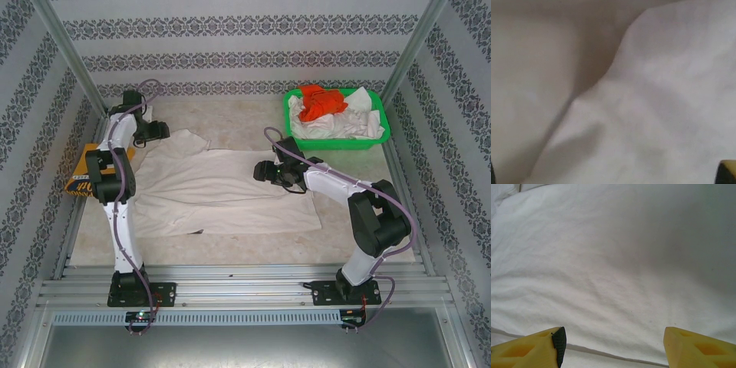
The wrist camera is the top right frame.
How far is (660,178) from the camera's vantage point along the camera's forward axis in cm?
15.4

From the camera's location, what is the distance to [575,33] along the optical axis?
13.3 cm

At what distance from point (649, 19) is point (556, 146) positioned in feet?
0.22

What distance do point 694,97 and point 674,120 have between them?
1.5 cm

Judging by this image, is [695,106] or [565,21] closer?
[565,21]

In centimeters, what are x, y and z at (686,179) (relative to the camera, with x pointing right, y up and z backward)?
(3.4, -4.1, -15.7)

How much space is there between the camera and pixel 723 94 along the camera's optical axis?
6.09 inches

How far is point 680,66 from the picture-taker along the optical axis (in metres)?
0.15

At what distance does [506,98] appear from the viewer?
5.15 inches

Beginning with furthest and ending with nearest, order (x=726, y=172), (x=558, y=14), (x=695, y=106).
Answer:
(x=695, y=106) → (x=558, y=14) → (x=726, y=172)

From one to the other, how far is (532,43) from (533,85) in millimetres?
17

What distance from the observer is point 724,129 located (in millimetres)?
158

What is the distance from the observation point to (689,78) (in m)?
0.15

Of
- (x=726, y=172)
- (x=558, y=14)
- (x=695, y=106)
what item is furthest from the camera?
(x=695, y=106)

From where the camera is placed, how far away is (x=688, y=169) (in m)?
0.16

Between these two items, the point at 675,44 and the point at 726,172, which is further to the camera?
the point at 675,44

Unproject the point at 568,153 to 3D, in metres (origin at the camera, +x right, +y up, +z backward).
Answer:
(-0.019, -0.026, -0.141)

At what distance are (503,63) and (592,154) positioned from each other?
0.06m

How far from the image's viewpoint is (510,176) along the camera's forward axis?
137mm

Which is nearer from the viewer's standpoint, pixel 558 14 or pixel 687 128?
pixel 558 14

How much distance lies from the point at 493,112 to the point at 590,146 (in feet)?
0.14

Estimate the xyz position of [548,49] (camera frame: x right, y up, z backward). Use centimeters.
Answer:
(-2.7, 1.8, -13.1)

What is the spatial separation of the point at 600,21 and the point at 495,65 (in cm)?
4.7
